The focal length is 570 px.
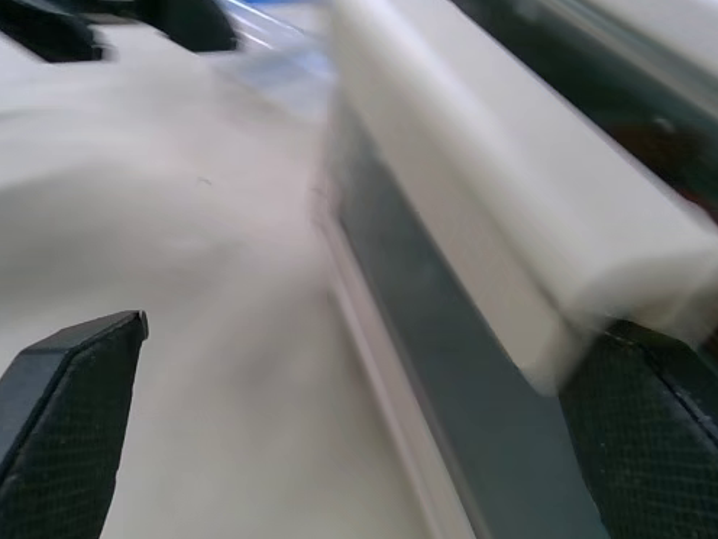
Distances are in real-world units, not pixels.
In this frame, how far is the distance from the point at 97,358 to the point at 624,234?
0.243 ft

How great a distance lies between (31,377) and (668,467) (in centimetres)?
7.7

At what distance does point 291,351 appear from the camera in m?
0.24

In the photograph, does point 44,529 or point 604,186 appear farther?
point 604,186

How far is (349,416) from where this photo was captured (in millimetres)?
217

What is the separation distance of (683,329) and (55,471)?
0.286ft

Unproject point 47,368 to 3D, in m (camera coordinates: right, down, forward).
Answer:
(-0.039, 0.012, 0.068)

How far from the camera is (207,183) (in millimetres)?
334

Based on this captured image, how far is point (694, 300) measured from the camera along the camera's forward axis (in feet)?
0.27

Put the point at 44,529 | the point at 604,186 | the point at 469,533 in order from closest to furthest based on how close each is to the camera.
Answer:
the point at 44,529
the point at 604,186
the point at 469,533

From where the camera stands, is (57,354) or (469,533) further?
(469,533)

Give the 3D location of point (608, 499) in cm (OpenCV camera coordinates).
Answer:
(3.4, 3.2, 8.0)

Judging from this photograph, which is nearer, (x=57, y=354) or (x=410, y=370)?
(x=57, y=354)

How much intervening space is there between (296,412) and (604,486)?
149 millimetres

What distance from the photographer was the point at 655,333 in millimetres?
80

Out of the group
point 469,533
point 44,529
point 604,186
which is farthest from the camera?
point 469,533

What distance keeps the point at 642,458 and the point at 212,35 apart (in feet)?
0.80

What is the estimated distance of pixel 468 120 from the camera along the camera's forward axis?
3.83 inches

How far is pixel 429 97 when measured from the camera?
0.11 metres

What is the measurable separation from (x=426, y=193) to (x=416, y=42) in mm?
31

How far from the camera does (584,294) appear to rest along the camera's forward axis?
0.08 metres

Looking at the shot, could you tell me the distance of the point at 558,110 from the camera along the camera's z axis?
0.321 ft

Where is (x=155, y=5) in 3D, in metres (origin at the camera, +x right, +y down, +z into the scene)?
(-0.089, -0.116, 0.245)
